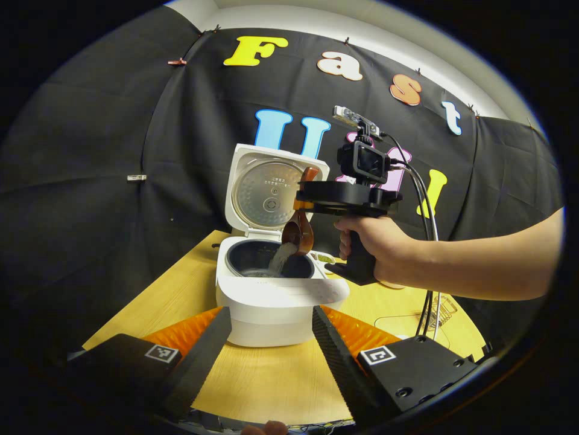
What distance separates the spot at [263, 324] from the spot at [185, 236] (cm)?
75.5 cm
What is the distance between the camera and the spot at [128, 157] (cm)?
56.4 cm
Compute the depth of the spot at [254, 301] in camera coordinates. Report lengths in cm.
24.0 cm
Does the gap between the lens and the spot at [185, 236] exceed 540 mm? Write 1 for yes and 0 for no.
1
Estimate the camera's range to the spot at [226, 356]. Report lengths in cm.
25.6 cm
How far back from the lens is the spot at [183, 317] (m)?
0.317 m
